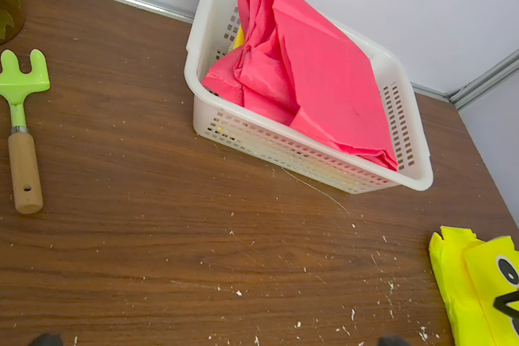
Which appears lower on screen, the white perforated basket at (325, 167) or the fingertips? The fingertips.
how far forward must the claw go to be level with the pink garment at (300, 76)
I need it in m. 0.323 m.
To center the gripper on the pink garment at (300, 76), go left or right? Right.
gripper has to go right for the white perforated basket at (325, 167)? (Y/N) Y.
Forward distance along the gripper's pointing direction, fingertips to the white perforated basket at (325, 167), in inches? 12.4 in.
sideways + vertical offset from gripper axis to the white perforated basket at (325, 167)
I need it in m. 0.142 m right, 0.114 m down.
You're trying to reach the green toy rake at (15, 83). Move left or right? Left.
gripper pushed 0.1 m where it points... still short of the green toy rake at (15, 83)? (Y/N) Y.
